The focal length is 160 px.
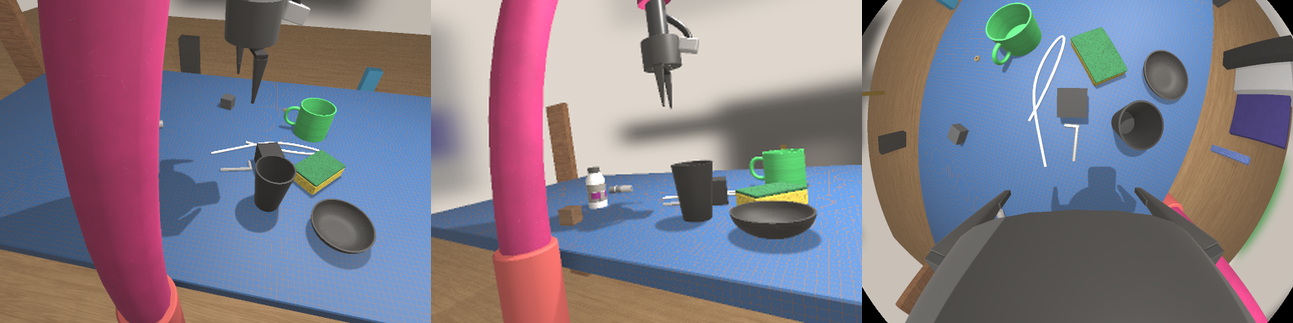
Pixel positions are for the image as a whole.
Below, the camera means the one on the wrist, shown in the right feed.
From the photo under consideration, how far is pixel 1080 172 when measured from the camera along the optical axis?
0.34 metres

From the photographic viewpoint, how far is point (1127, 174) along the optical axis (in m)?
0.34

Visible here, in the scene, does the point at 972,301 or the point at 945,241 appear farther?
the point at 945,241

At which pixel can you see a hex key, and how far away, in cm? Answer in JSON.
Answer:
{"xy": [1075, 138], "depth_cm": 31.2}

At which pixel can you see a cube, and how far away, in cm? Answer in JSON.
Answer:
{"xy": [958, 134], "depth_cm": 27.7}

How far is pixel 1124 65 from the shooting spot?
0.800 feet

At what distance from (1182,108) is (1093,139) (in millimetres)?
231

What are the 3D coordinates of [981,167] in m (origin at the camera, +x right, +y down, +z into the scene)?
(-0.238, 0.014, 0.337)

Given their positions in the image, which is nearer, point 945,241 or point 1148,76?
point 945,241

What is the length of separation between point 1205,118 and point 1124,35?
132.4cm

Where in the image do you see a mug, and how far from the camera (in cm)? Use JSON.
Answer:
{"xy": [1009, 26], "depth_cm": 22.6}

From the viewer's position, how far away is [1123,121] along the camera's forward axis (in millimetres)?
303

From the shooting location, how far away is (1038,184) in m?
0.35

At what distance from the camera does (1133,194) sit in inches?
13.98

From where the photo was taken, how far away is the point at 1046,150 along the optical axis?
12.82 inches

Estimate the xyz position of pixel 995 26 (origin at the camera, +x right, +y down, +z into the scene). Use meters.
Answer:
(-0.163, -0.268, 0.195)

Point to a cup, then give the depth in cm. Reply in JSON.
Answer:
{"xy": [1139, 124], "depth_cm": 28.6}

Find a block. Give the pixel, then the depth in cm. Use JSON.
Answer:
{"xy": [1072, 102], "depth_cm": 24.9}

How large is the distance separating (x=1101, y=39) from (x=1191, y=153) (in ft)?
4.38

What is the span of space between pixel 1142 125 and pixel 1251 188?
2.75 metres

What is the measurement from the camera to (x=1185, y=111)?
297 millimetres

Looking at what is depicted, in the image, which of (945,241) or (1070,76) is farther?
(1070,76)

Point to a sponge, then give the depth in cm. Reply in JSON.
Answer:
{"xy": [1099, 55], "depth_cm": 24.0}
